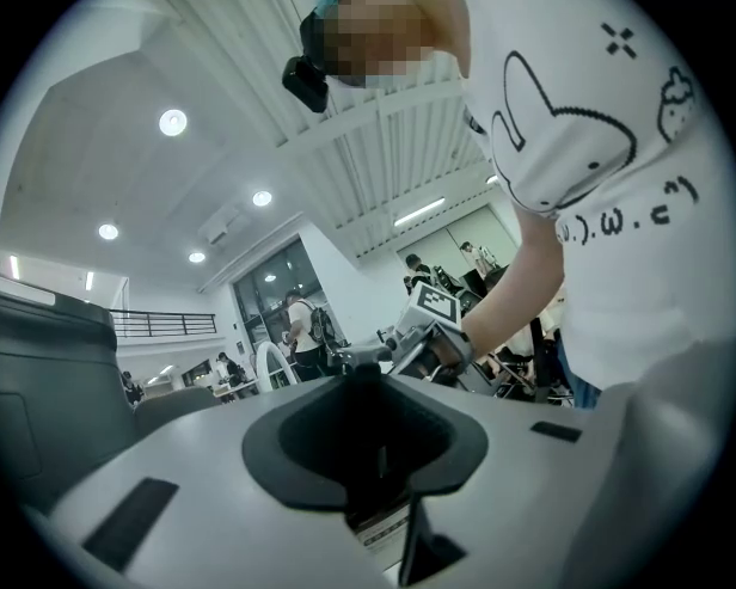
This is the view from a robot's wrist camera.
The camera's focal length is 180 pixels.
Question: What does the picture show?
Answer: A fisheye view of a bright indoor hall where a person in a white printed T-shirt leans over the camera, with other people in the background.

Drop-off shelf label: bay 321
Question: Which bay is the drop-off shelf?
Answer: Bay 321

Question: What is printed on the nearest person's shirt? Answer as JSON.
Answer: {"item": "shirt", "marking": "black line drawing of a long-eared animal, with symbols"}

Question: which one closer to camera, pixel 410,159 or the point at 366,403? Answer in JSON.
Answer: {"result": "point at 366,403"}

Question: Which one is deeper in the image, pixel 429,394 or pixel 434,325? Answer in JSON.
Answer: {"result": "pixel 434,325"}

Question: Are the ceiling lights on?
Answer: Yes, several are lit.

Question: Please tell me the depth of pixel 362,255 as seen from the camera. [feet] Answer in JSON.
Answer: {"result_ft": 16.2}

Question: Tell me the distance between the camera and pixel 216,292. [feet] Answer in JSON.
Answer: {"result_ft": 16.5}

